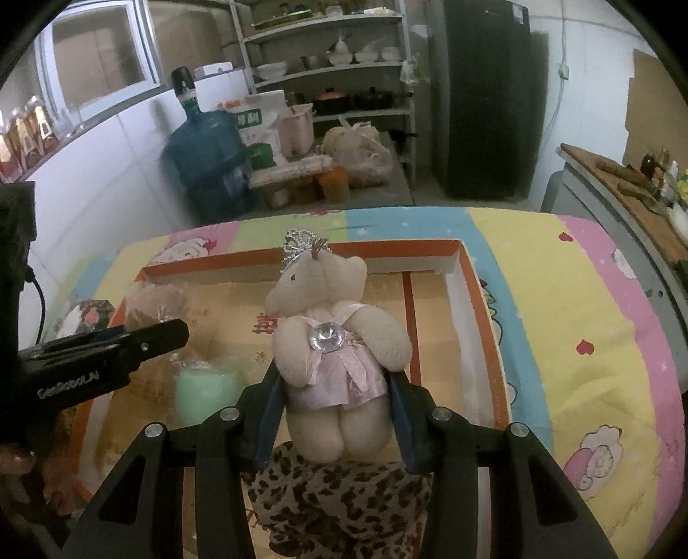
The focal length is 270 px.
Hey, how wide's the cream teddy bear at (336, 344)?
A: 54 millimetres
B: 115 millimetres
A
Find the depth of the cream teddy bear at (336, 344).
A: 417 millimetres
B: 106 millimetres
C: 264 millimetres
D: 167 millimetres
B
